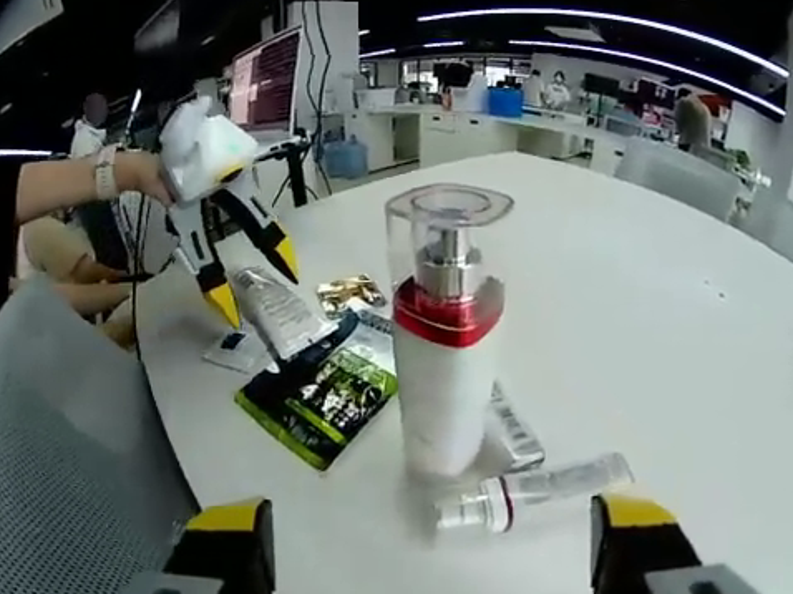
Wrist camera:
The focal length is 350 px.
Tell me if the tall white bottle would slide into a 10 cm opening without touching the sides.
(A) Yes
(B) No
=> A
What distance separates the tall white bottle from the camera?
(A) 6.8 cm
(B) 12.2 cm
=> B
